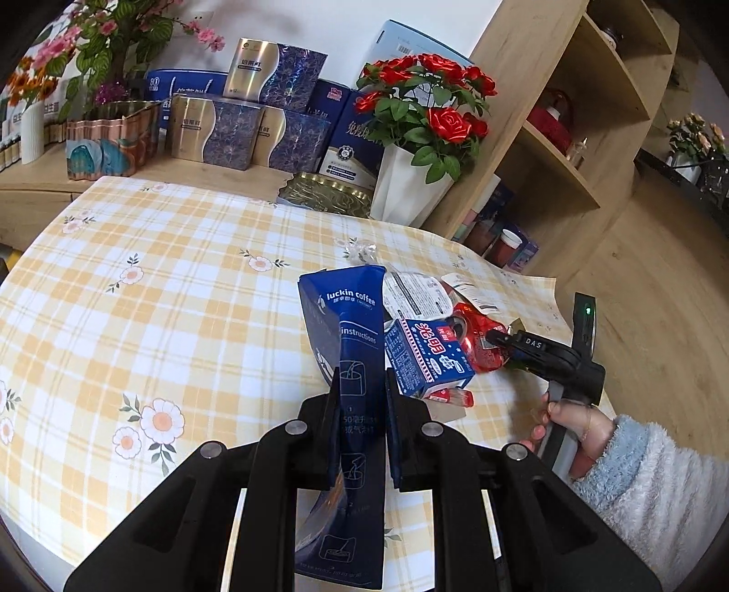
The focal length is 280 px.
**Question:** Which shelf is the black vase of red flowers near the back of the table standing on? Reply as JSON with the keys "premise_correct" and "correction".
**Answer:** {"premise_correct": false, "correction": "The vase holding the red flowers is white, not black, and it stands by the back edge of the table rather than on a shelf."}

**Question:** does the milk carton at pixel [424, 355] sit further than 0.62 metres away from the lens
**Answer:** no

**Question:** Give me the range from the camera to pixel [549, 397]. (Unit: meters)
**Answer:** 0.256 metres

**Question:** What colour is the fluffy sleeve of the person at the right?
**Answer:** The fluffy sleeve is pale blue and white.

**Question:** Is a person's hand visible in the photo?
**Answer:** Yes, at the right.

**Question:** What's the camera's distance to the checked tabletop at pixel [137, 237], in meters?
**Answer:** 0.276 metres

